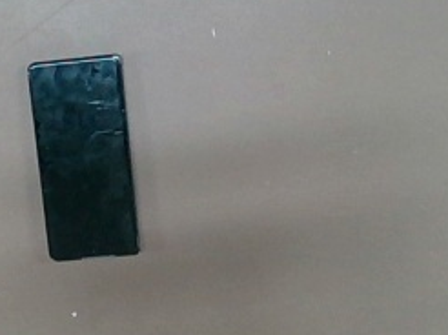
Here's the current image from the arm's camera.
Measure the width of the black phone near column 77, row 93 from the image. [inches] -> approx. 2.8 inches
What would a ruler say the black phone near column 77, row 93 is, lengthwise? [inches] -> approx. 6.2 inches
